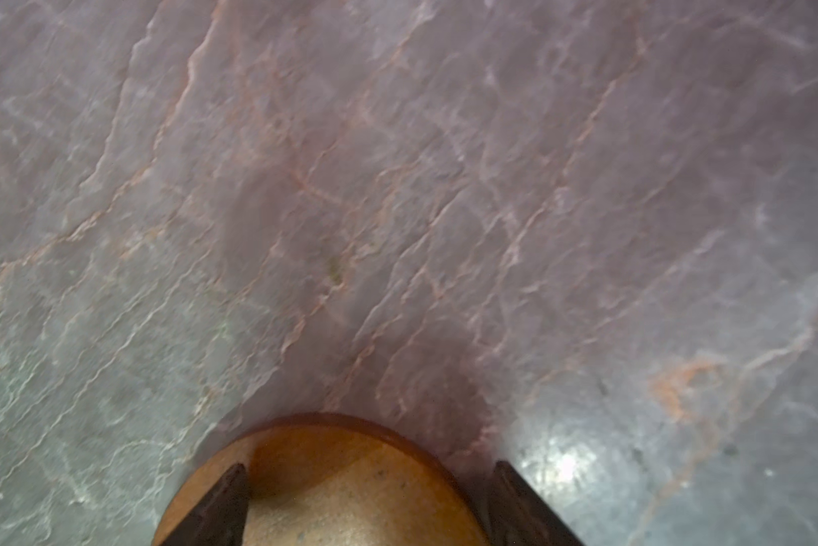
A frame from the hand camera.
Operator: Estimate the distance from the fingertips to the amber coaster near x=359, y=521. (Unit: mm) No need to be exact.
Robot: 10 millimeters
